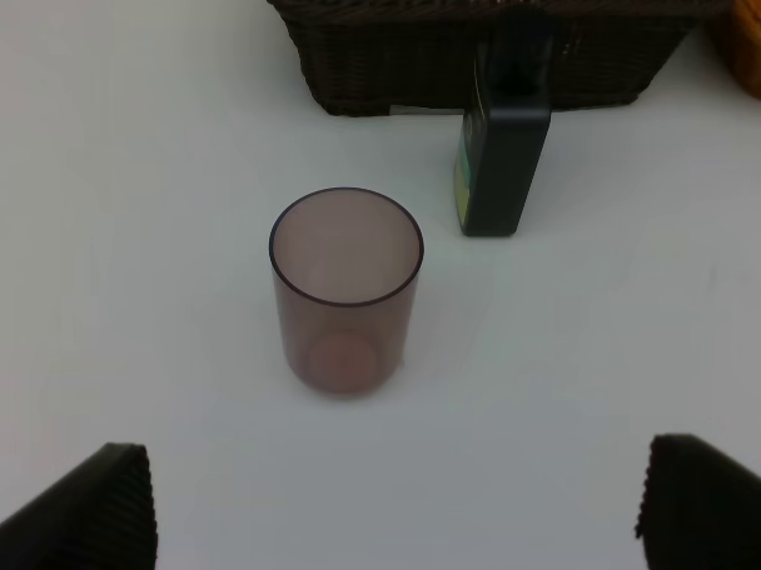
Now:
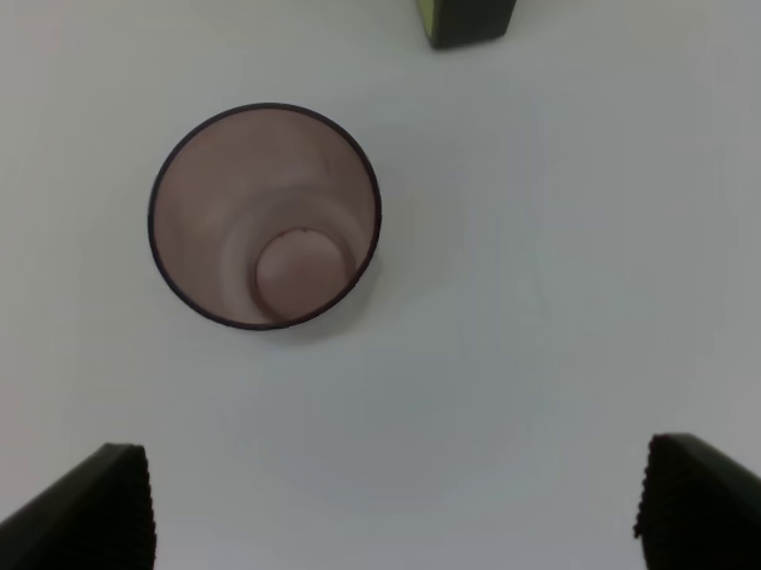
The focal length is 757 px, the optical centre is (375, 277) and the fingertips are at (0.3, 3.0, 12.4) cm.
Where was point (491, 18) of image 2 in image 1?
[506, 214]
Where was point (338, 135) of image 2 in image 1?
[410, 223]
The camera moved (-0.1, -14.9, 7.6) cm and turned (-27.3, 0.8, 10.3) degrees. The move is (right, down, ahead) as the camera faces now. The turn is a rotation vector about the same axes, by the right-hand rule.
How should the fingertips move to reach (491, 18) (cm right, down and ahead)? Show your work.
Match in image 1: (506, 214)
Lens distortion: small
Corrected for the turn = (506, 214) rotated by (27.3, -0.8, -10.3) degrees = (465, -222)
Parallax in y = -222 - 18 = -240 px
Pixels from centre = -222 - 277 = -499 px
Depth = (focal length × move down - pixels from centre × move ahead) / parallax = (757 × (-14.9) - (-499) × 7.6) / (-240) = (-11279.3 - (-3792.4)) / (-240) = -7486.9 / (-240) = 31.2 cm
Right of the camera = (x - centre x) × depth / focal length = (491 - 375) × 31.2 / 757 = 4.8 cm
Down from the camera = (y - centre y) × depth / focal length = (18 - 277) × 31.2 / 757 = -10.7 cm
From the fingertips = (right, down, depth) - fingertips = (4.8, -10.7, 31.2) - (0.3, 3.0, 12.4) = (4.5, -13.7, 18.8) cm
Between the fingers? no
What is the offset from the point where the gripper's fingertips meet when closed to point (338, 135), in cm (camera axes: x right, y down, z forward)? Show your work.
Match in image 1: (410, 223)
Lens distortion: small
Corrected for the turn = (410, 223) rotated by (27.3, -0.8, -10.3) degrees = (356, -188)
Parallax in y = -188 - 135 = -323 px
Pixels from centre = -188 - 277 = -465 px
Depth = (focal length × move down - pixels from centre × move ahead) / parallax = (757 × (-14.9) - (-465) × 7.6) / (-323) = (-11279.3 - (-3534)) / (-323) = -7745.3 / (-323) = 24.0 cm
Right of the camera = (x - centre x) × depth / focal length = (338 - 375) × 24.0 / 757 = -1.2 cm
Down from the camera = (y - centre y) × depth / focal length = (135 - 277) × 24.0 / 757 = -4.5 cm
From the fingertips = (right, down, depth) - fingertips = (-1.2, -4.5, 24.0) - (0.3, 3.0, 12.4) = (-1.5, -7.5, 11.6) cm
Between the fingers? no
